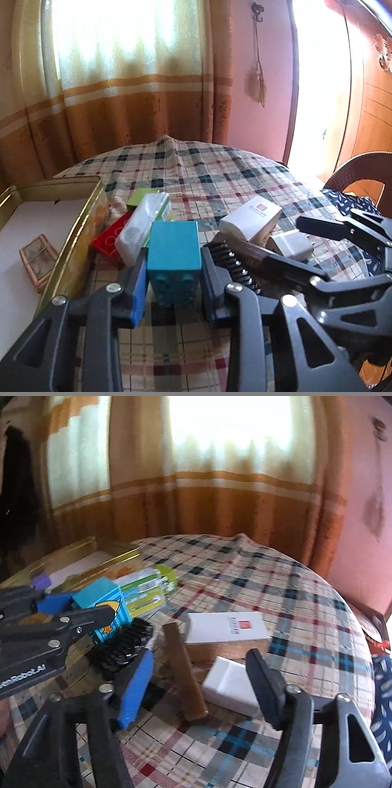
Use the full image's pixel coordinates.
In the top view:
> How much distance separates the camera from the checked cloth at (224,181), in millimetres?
It's about 314 mm away.
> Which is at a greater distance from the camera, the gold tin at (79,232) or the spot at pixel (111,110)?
The spot at pixel (111,110) is deeper.
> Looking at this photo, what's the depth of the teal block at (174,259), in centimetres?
Its depth is about 10.1 cm.
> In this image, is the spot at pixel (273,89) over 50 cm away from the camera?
Yes
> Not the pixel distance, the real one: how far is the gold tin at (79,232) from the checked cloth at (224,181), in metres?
~0.237 m
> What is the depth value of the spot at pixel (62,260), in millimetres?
Close to 111 mm.
